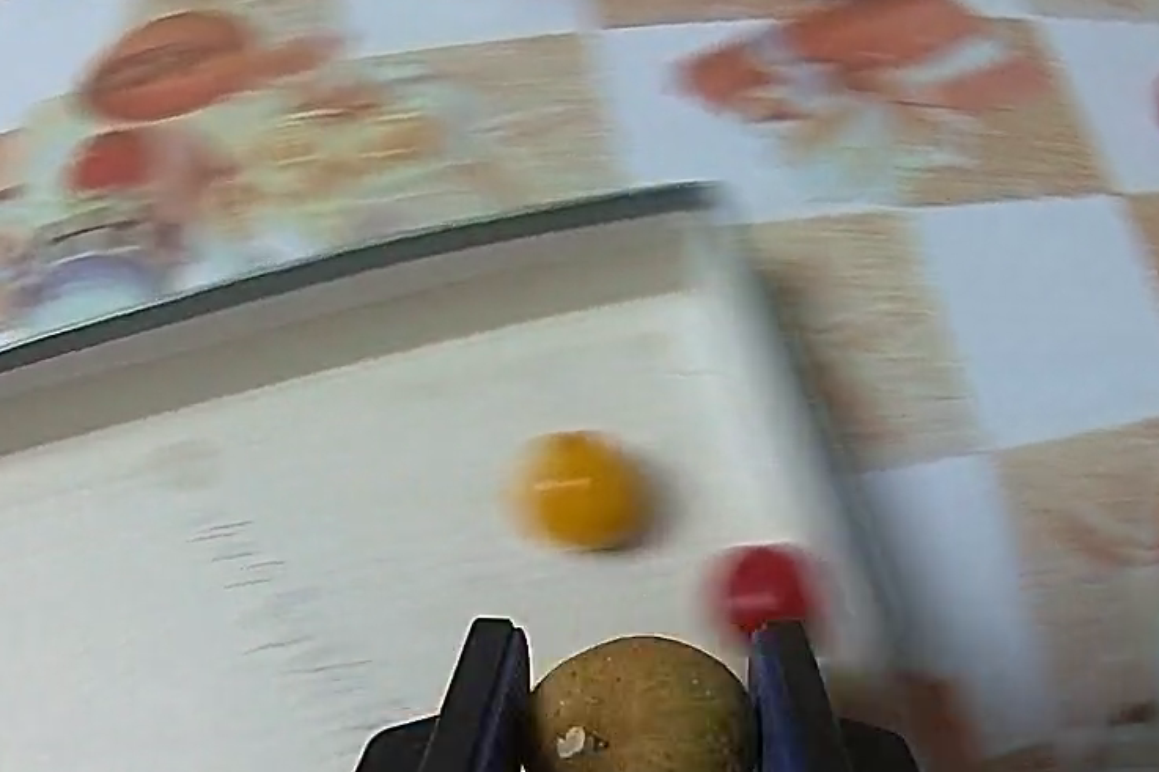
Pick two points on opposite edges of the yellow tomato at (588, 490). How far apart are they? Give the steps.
Real size ≈ 2.2 cm
Edges: (588, 433), (588, 554)
Size in the image = 554 − 433 = 121 px
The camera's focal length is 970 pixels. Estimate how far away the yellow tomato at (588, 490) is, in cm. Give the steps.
Distance = focal length × real size ÷ size in the image = 970 × 2.2 ÷ 121 = 17.6 cm
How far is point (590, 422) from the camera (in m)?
0.198
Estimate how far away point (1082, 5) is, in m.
0.266
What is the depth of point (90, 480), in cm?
18.4
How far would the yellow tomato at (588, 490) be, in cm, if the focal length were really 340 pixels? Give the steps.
Distance = focal length × real size ÷ size in the image = 340 × 2.2 ÷ 121 = 6.2 cm
